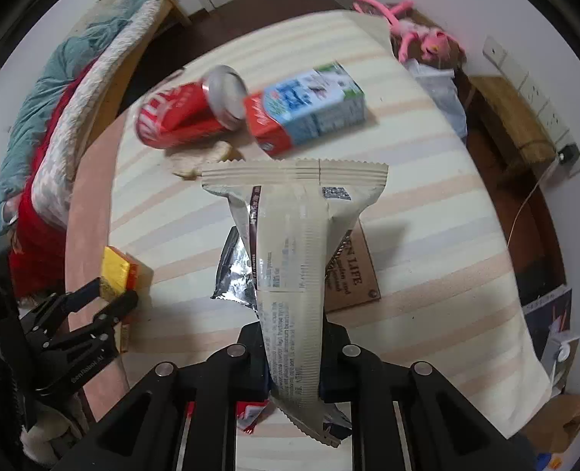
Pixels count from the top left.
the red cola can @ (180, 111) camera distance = 167 millimeters.
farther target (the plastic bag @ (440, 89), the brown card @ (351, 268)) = The plastic bag.
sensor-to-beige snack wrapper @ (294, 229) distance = 64 millimeters.
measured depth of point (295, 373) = 67 millimeters.
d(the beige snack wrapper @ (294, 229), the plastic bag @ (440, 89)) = 707 millimeters.
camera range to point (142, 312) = 194 millimeters.
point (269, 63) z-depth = 219 millimeters.
